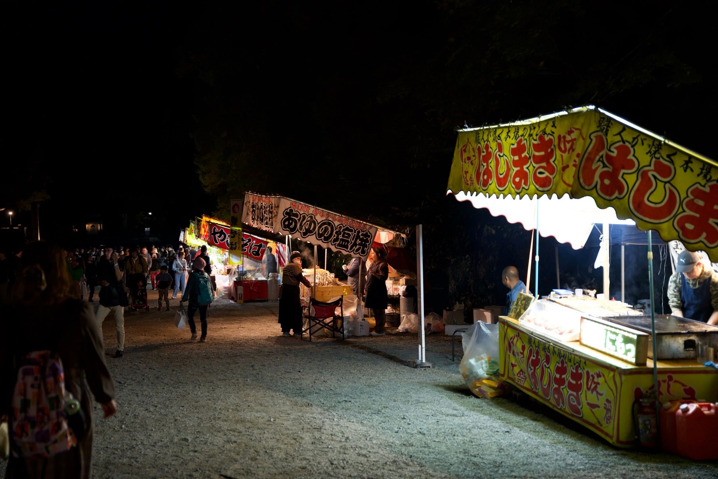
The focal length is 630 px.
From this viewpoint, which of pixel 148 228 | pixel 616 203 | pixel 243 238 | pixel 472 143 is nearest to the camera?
pixel 616 203

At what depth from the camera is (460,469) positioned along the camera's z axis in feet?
17.9

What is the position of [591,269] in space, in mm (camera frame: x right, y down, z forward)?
(5067, 656, 13750)

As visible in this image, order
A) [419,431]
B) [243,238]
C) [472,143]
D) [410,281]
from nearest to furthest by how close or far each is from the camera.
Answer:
[419,431] < [472,143] < [410,281] < [243,238]

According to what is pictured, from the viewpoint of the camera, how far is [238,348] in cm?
1188

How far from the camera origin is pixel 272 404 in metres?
7.75

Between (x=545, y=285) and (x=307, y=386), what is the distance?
8024 mm

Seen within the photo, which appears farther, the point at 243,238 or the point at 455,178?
the point at 243,238

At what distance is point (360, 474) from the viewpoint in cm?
534

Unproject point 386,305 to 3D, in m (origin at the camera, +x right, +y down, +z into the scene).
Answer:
(0.61, 1.43, 13.77)

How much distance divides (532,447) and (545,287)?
30.3 ft

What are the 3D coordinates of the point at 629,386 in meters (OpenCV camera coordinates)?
(2.42, 1.31, 5.66)

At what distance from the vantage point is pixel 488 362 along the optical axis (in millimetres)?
8477

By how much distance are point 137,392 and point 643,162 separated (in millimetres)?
6736

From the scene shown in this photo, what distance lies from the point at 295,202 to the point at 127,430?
8.19 metres

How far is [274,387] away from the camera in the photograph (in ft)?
28.5

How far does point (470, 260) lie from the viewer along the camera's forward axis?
16250 millimetres

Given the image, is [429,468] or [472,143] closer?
[429,468]

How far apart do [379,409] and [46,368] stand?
15.6ft

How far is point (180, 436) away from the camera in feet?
21.3

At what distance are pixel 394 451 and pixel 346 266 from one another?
1339 cm

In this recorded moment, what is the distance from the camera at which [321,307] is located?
42.2ft
